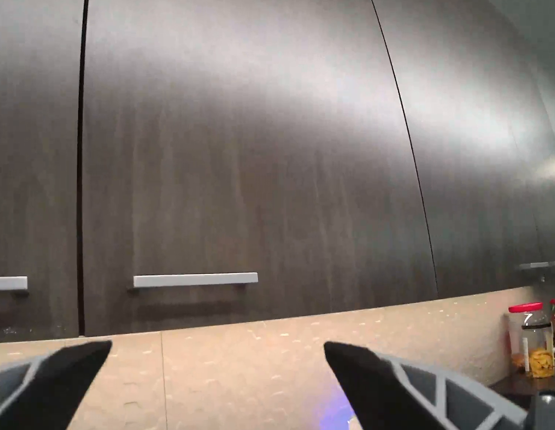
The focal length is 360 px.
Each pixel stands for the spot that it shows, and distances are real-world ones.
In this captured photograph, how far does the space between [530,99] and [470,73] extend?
0.434 metres

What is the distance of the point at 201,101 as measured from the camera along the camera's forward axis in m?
0.355

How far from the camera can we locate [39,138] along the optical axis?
9.98 inches

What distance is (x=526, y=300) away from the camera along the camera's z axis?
150.8 cm

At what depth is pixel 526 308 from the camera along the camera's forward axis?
127.1 centimetres

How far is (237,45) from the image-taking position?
40.6 centimetres

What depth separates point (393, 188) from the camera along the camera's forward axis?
0.501 meters

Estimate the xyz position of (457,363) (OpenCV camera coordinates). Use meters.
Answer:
(0.573, 0.453, 1.097)

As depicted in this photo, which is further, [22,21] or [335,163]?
[335,163]

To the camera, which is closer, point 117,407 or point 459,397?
point 459,397

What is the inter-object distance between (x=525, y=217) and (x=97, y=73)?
0.848m

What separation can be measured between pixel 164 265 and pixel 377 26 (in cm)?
54.0

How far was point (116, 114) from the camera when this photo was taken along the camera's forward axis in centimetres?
29.8

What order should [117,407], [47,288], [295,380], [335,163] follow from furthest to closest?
[295,380] > [117,407] > [335,163] > [47,288]

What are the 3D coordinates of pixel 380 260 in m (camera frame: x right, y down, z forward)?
(0.127, 0.054, 0.446)

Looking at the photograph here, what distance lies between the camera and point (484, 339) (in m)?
1.226

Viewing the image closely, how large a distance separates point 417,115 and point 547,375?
3.437 feet

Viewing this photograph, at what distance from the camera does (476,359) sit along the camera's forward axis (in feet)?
3.835

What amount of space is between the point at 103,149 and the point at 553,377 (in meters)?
1.406

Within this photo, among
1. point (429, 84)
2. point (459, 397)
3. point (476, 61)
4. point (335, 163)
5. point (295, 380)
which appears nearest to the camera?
point (459, 397)

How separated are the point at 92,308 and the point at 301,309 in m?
0.202

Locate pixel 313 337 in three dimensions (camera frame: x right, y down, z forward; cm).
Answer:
(9.0, 27.2, 79.6)

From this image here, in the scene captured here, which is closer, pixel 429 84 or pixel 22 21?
pixel 22 21
